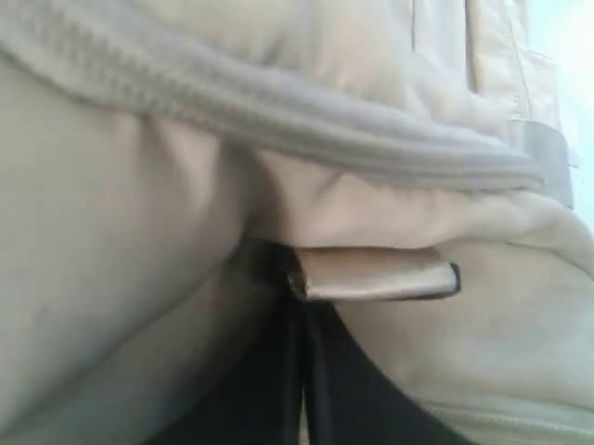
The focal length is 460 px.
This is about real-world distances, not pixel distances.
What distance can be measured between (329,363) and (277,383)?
11mm

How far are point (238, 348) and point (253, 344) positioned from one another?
0.019m

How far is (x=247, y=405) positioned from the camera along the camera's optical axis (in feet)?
0.225

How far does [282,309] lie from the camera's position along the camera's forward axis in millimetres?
103

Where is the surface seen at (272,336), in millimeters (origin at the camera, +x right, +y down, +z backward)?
(-5, 27, -91)

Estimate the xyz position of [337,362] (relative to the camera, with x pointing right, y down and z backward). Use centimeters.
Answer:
(0.7, 2.9, -8.2)

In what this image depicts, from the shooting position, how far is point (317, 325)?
95mm

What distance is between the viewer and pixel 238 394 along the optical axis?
0.072m

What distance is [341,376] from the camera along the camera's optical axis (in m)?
0.077

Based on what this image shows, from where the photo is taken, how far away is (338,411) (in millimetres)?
67

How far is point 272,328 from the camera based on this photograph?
0.094 m

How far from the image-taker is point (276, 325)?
95 millimetres

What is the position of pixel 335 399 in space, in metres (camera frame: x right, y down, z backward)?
(0.006, 0.030, -0.071)

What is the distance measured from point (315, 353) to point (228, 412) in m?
0.023

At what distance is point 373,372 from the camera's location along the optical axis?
3.13 inches
